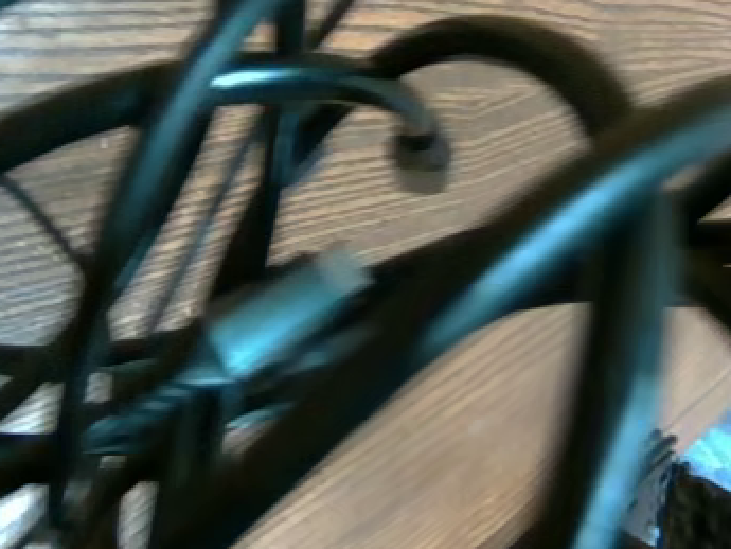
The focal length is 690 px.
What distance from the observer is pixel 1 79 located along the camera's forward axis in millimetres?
193

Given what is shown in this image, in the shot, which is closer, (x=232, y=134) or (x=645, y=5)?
(x=232, y=134)

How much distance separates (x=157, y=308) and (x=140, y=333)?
0.035 feet

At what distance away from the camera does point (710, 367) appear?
0.655 meters

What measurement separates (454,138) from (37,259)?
201mm

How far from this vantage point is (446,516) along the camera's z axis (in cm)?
40.4

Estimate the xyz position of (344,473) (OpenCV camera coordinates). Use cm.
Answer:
(-1.1, 9.6, 33.4)

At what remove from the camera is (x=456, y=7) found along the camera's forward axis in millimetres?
317

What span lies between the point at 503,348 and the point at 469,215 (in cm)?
9.3

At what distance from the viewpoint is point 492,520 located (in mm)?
441

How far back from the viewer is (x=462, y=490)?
1.347ft

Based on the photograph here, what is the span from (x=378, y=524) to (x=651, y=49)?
1.118 ft

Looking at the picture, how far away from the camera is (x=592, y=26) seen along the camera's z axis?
39.7cm

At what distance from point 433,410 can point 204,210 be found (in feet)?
0.597

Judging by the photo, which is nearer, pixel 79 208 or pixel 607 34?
pixel 79 208

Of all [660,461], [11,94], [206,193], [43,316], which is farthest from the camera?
[660,461]

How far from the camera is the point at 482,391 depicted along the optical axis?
1.311 feet

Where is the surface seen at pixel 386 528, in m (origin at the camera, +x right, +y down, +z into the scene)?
(0.011, 0.134, 0.366)

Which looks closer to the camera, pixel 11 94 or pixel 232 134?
pixel 11 94

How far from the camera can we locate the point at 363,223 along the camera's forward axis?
0.306m

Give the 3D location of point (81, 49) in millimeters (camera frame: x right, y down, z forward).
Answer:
(-88, -69, 207)

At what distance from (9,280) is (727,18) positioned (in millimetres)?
529

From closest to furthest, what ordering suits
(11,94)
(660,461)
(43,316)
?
(11,94)
(43,316)
(660,461)
